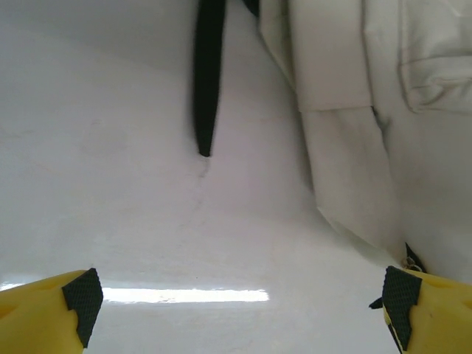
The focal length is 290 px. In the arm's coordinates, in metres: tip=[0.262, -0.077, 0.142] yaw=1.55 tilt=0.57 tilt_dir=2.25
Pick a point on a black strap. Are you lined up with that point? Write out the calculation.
Black strap: at (206, 74)
Spot straight below the gripper: (164, 212)
Offset right in the picture ≈ 0.032 m
Offset up in the picture ≈ 0.097 m
Picture right, in the arm's axes = (cos(yaw), sin(yaw)) = (cos(1.55), sin(1.55)) = (0.021, 1.000)
Picture up, in the arm's axes = (-sin(yaw), cos(yaw)) = (-1.000, 0.021)
Move = offset right × picture right + offset up × picture up = 0.032 × (0.021, 1.000) + 0.097 × (-1.000, 0.021) = (-0.096, 0.034) m
New position = tip + move = (0.262, -0.077) + (-0.096, 0.034) = (0.166, -0.043) m
Distance to move = √((-0.096)² + 0.034²) = 0.102 m
Lined up (within 0.02 m)? 0.102 ≥ 0.02, so no
